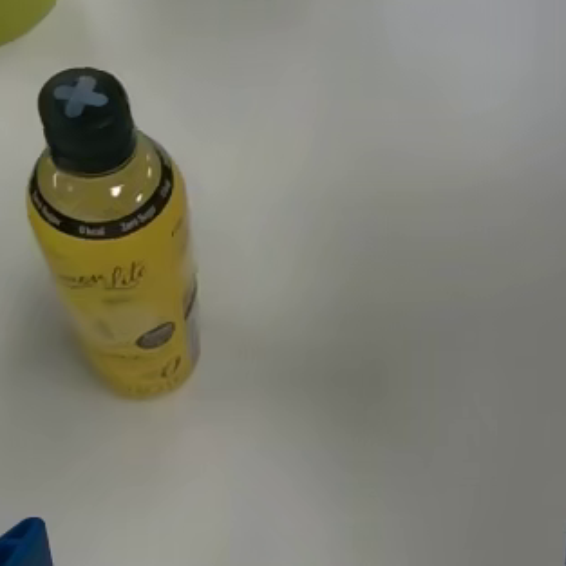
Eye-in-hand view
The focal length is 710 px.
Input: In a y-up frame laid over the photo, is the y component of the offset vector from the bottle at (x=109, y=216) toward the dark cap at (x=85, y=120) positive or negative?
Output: positive
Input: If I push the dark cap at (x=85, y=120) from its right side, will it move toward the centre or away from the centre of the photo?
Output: away from the centre
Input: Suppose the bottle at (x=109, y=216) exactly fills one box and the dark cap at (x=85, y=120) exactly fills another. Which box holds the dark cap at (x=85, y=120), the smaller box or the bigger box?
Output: the smaller box
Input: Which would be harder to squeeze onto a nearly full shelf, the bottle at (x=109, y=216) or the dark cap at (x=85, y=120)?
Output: the bottle
